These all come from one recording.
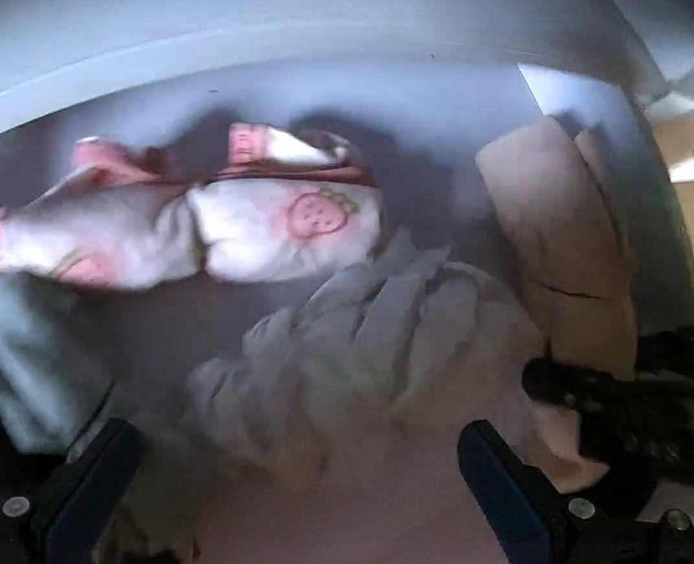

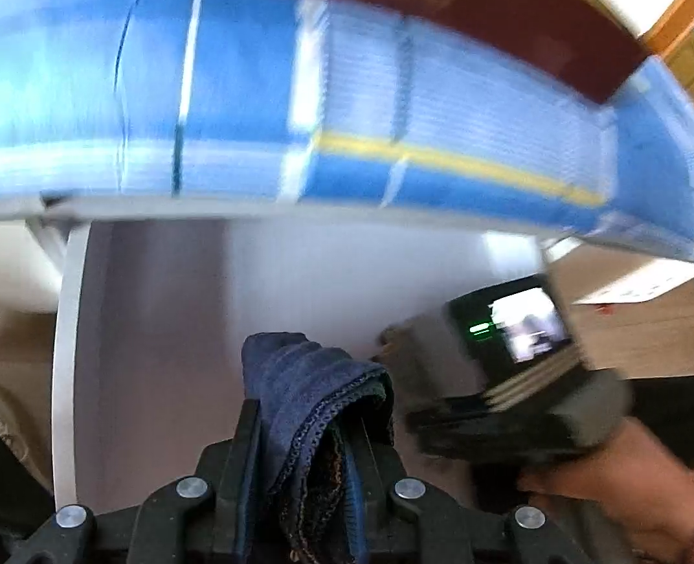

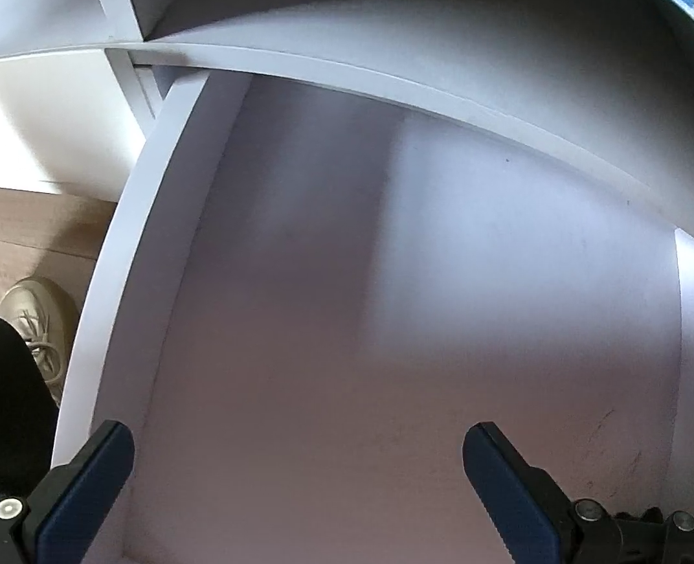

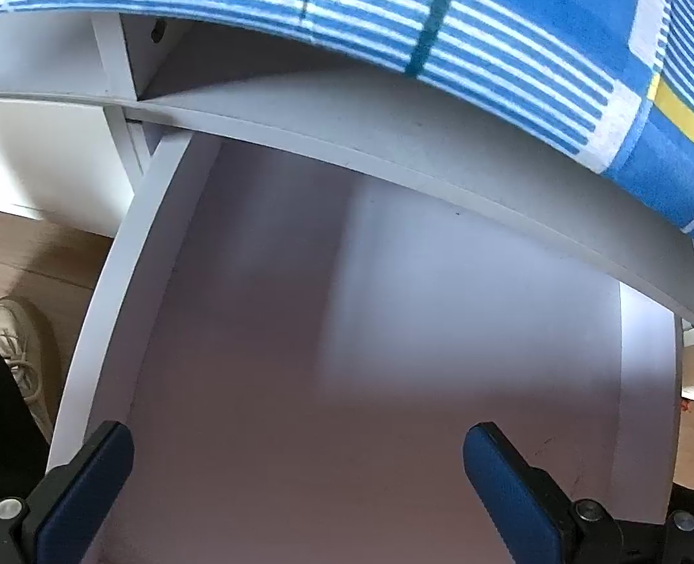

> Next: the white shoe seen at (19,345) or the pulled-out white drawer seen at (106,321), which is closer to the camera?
The pulled-out white drawer.
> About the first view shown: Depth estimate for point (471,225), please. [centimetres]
~23.2 cm.
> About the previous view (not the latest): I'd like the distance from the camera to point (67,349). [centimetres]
~33.5 cm.
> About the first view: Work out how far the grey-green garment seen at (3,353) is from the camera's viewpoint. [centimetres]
~10.3 cm.
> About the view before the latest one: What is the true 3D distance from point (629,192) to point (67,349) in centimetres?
~50.6 cm.
